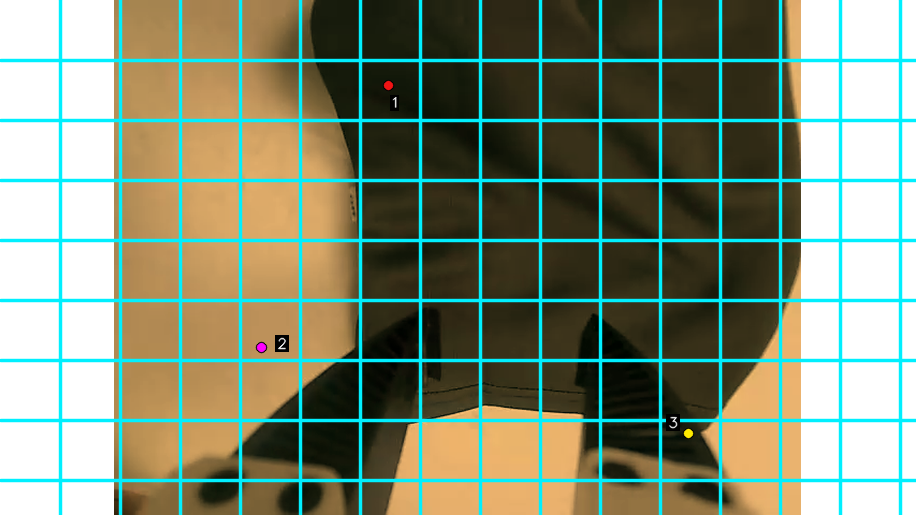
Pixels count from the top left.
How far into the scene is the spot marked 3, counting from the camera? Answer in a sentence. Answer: Its depth is about 0.086 m.
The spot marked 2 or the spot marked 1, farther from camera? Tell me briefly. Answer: The spot marked 2, by depth.
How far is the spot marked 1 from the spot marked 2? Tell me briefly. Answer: Just about 0.124 m.
